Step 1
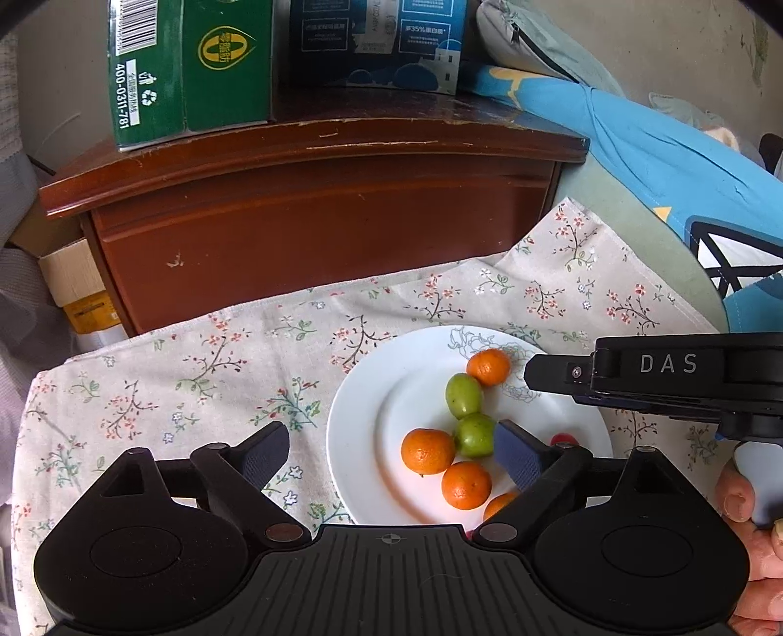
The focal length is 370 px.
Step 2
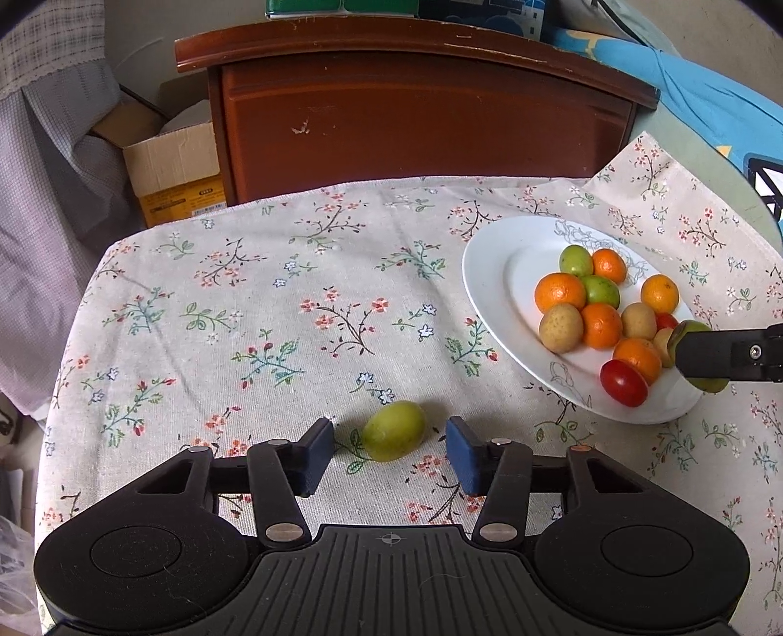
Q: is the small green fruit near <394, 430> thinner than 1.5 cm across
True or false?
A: false
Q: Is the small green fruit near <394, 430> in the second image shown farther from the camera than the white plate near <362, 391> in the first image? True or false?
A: false
